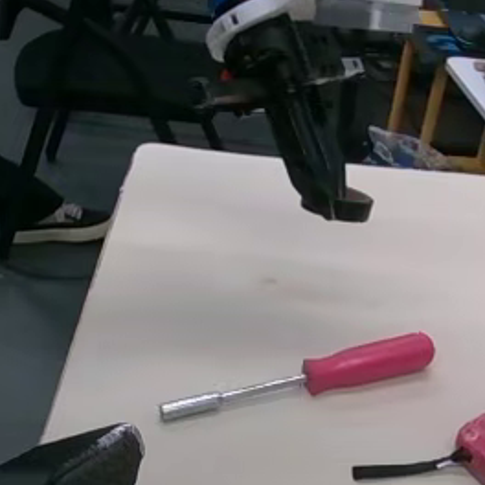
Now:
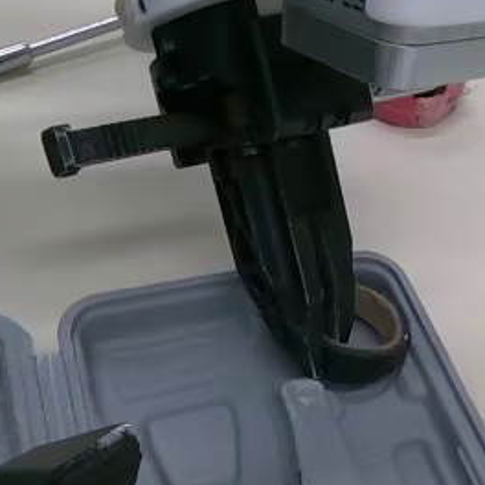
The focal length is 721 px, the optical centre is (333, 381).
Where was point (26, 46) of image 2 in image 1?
[219, 395]
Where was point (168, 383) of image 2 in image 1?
out of view
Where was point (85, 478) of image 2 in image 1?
on the gripper
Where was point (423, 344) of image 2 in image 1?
out of view
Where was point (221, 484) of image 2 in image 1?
out of view
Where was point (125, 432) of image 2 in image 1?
on the gripper
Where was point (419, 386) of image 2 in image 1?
out of view
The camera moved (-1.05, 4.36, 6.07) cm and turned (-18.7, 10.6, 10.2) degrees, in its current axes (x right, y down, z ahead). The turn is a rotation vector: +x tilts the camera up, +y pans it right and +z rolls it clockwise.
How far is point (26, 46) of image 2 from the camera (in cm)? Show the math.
In image 1: (219, 395)
Lens distortion: small
Without the rotation = (219, 395) rotated by (18.7, -10.6, -10.2) degrees = (50, 183)
Shift in y = 183 - 46 = 137 px
Pixels from centre = 183 - 381 = -198 px
Depth = (focal length * move down - pixels from centre * move ahead) / shift = (721 * 4.36 - (-198) * 6.07) / 137 = (3143.56 - (-1201.86)) / 137 = 4345.42 / 137 = 31.7 cm
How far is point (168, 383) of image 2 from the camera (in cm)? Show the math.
In image 1: out of view, so can't triangulate
Depth ~ 23.2 cm
